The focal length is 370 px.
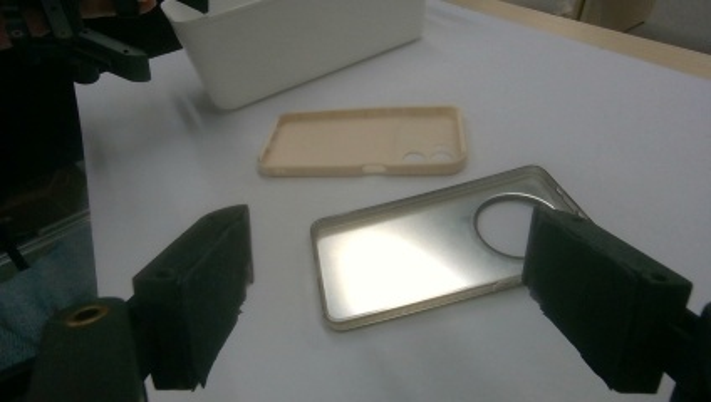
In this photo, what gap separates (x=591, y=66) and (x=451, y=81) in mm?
135

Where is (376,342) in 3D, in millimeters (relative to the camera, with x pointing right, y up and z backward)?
(11, -75, -193)

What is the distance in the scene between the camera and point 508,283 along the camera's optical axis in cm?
20.7

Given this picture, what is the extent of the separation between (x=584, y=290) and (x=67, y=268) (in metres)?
0.379

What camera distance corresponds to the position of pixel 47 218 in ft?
4.197

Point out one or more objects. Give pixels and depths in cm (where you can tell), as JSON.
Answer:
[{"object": "beige case", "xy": [361, 143], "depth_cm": 31.5}, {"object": "dark see-through case", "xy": [411, 252]}, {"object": "long white bin", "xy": [294, 42], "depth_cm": 36.5}]

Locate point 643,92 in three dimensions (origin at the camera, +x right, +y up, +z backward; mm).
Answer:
(251, 94, -315)

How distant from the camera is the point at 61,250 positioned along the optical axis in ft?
1.071

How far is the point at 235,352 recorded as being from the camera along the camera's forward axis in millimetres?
199

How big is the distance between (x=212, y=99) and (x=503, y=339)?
1.101 ft

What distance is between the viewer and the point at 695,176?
0.797 feet

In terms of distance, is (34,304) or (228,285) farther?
(34,304)

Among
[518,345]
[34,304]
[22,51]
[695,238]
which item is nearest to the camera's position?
[518,345]

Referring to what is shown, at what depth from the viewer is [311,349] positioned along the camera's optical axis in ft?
0.641

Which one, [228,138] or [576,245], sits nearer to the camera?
[576,245]

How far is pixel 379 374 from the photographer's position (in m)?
0.182

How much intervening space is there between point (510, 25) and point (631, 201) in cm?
29.8

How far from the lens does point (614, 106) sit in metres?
0.307
